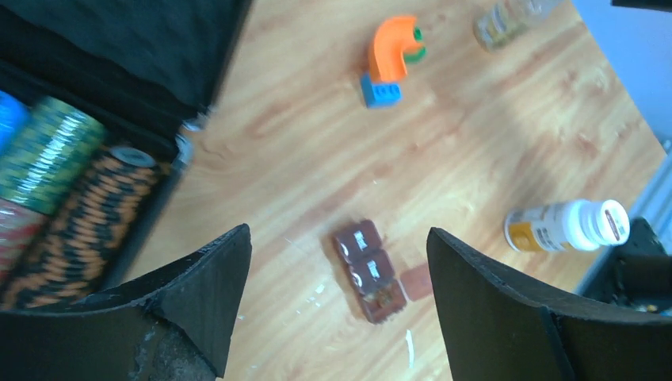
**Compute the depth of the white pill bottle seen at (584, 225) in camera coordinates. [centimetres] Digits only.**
31.2

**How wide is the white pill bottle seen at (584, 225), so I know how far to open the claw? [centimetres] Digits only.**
4.7

